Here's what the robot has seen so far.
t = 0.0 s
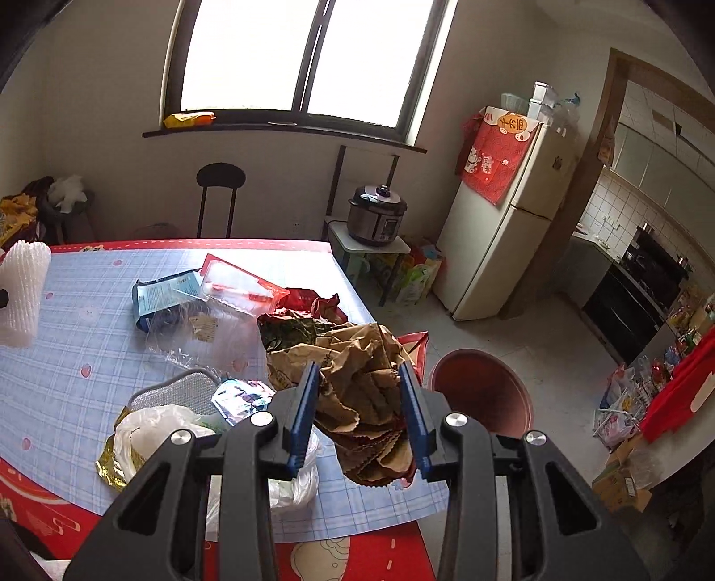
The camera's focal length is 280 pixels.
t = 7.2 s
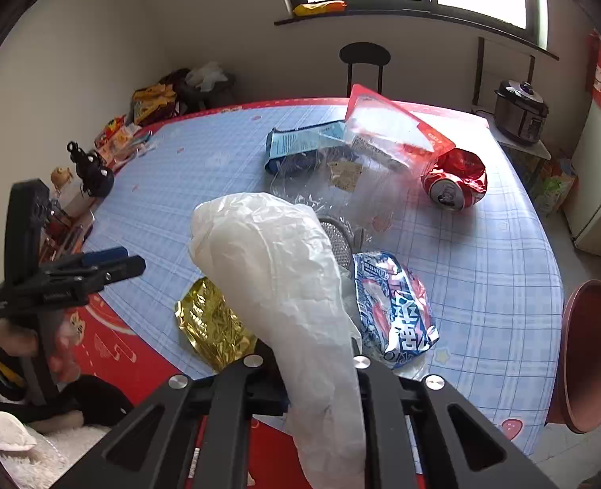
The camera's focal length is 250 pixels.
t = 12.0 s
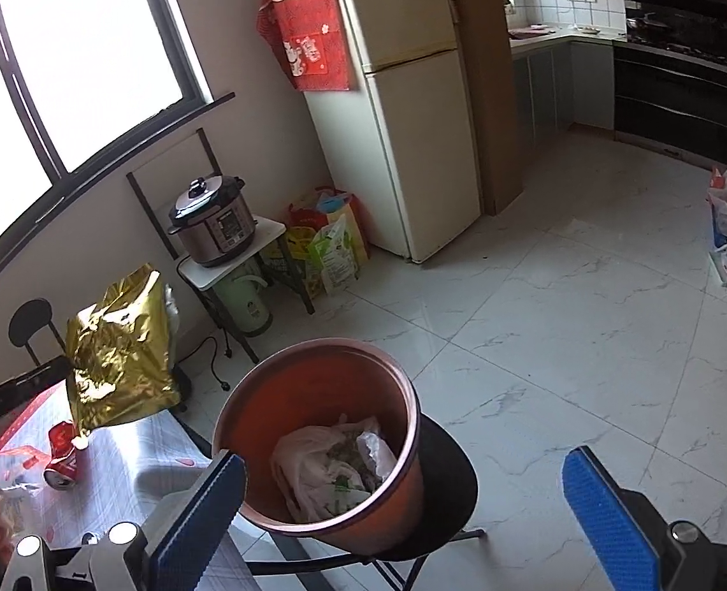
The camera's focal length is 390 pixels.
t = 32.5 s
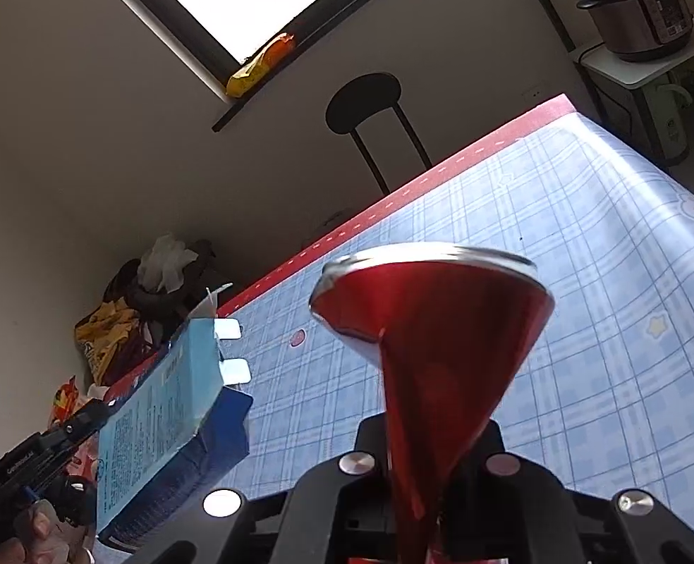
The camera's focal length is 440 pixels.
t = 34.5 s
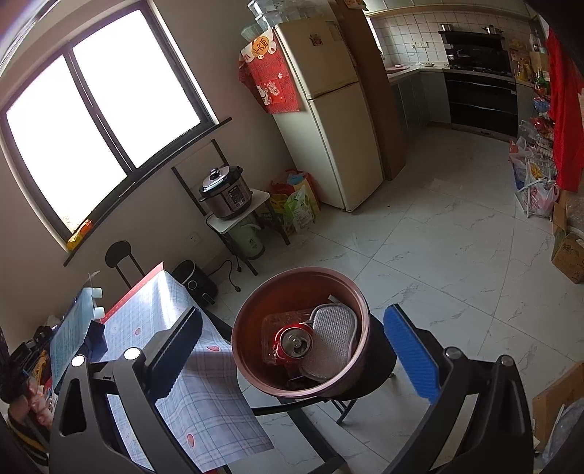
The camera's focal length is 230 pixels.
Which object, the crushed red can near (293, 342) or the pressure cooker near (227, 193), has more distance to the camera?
the pressure cooker
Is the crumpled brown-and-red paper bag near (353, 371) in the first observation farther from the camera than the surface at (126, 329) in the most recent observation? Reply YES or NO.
NO
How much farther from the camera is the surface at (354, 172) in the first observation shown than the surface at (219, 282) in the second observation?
137 cm
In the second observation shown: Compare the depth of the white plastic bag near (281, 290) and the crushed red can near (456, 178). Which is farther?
the crushed red can
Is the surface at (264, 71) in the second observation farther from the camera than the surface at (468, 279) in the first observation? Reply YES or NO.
NO
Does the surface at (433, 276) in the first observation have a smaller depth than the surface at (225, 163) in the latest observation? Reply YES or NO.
NO
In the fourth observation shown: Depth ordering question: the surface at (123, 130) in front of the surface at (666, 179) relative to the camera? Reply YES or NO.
NO
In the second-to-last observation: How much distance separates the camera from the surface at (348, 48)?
114 cm
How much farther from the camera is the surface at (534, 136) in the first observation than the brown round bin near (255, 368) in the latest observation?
63 cm
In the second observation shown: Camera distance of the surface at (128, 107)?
95 cm
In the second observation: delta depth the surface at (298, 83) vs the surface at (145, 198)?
71 cm
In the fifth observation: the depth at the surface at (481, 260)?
91 cm
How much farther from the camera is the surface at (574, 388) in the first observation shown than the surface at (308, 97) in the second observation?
23 cm
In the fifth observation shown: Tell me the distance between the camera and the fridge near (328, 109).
113 cm
